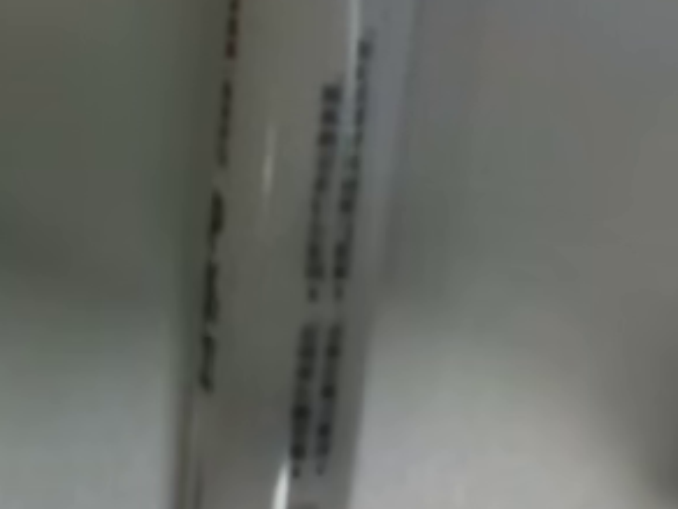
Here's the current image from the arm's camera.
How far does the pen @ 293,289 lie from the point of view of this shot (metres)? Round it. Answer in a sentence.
The distance between the lens and the pen @ 293,289 is 0.12 metres.
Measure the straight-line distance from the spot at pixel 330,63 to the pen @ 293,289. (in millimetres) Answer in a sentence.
Taking depth into account, the spot at pixel 330,63 and the pen @ 293,289 are 20 millimetres apart.
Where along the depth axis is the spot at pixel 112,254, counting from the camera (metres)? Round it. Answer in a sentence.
Looking through the camera, the spot at pixel 112,254 is about 0.13 metres away.
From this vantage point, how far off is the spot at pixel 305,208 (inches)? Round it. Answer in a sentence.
The spot at pixel 305,208 appears at a camera distance of 5 inches.
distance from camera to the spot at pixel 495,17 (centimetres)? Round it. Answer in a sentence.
Looking through the camera, the spot at pixel 495,17 is about 13 centimetres away.
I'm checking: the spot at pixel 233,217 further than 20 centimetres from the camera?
No.
